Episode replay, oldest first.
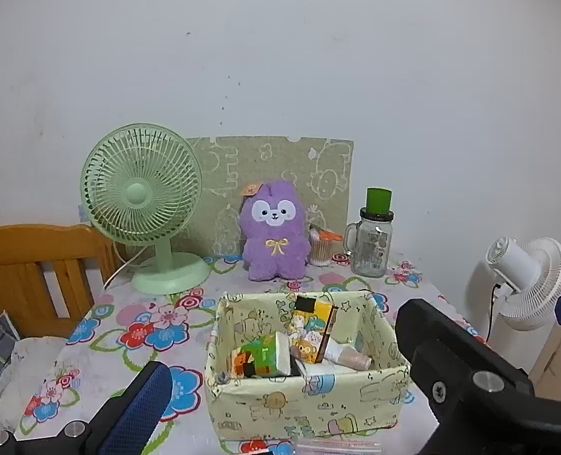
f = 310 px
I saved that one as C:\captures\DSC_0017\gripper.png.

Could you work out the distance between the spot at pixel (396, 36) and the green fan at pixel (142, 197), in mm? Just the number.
661
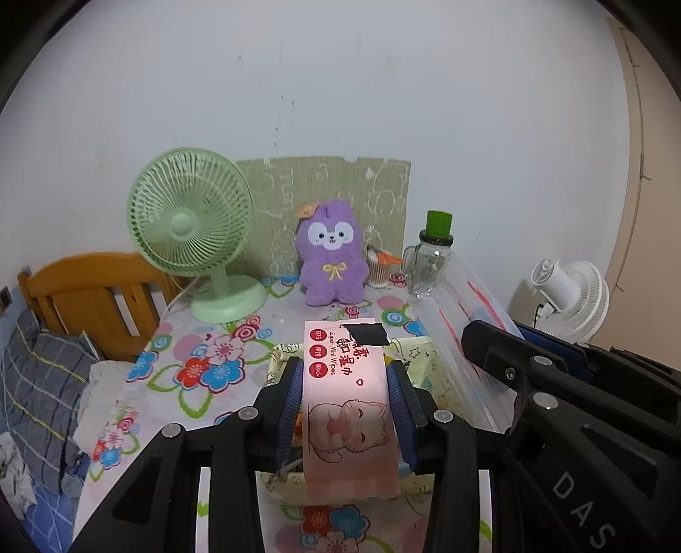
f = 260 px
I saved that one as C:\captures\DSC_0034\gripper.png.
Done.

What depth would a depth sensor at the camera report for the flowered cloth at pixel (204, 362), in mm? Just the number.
373
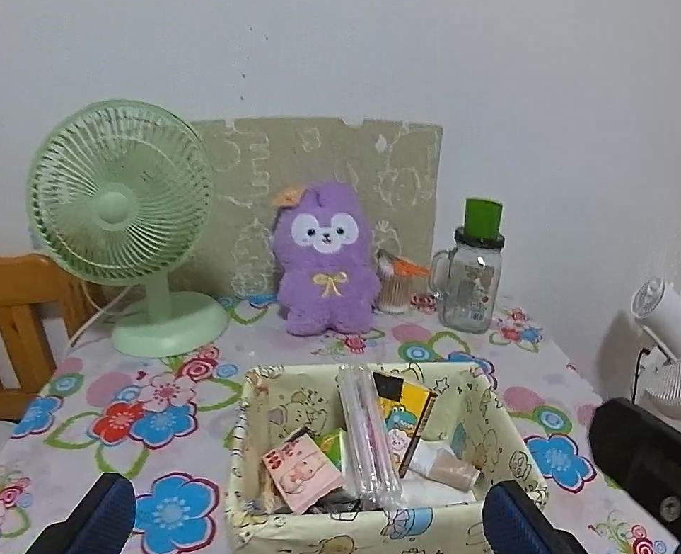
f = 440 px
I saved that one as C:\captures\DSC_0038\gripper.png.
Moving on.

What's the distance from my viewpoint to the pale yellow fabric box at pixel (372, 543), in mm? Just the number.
207
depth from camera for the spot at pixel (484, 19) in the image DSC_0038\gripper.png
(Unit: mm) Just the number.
578
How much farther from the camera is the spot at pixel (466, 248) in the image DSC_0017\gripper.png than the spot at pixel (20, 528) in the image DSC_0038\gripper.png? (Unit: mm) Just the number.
551
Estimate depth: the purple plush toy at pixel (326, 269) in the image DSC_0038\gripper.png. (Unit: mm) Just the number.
573
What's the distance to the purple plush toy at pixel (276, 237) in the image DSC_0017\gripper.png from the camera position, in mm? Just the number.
615
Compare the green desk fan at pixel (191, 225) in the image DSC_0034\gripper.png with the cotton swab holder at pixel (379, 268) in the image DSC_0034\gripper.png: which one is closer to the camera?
green desk fan
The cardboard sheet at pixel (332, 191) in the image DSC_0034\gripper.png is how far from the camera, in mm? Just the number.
547
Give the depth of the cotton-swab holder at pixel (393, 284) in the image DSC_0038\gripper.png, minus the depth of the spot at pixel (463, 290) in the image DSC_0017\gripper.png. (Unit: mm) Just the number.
-211
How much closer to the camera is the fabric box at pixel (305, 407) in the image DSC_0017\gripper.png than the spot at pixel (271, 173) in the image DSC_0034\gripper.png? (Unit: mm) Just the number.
263
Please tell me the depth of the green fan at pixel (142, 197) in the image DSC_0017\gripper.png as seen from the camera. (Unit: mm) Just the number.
460
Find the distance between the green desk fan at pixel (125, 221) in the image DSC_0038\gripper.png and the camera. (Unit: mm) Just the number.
412
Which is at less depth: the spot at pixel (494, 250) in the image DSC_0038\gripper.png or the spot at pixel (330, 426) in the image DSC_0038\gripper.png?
spot at pixel (330, 426) in the image DSC_0038\gripper.png
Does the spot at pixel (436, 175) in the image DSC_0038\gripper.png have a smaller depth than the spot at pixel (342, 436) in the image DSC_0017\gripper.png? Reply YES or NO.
NO
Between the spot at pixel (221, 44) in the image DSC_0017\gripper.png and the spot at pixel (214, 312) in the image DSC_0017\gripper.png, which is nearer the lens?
spot at pixel (214, 312) in the image DSC_0017\gripper.png
